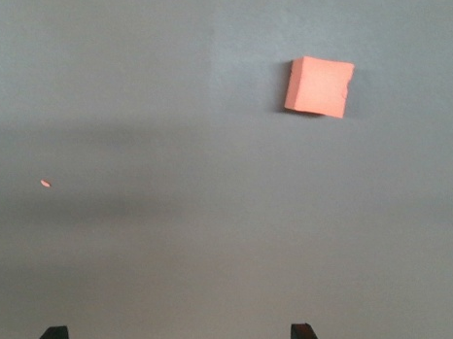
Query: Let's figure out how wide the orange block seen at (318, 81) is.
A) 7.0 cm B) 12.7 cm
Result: A
